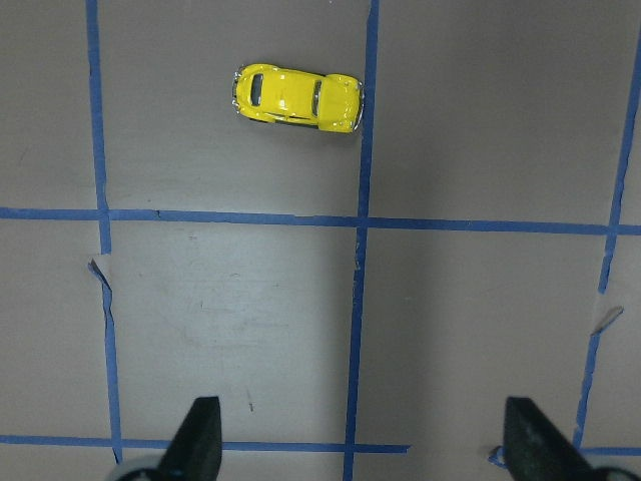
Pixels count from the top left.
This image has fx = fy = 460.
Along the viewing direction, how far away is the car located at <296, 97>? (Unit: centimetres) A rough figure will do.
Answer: 39 cm.
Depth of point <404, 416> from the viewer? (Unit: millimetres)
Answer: 483 mm.
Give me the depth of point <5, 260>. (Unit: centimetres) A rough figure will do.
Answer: 44 cm.
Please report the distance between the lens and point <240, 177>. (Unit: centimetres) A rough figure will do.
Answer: 43 cm.
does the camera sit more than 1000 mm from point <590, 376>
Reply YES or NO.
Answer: NO.
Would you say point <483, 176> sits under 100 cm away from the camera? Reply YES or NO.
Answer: YES.
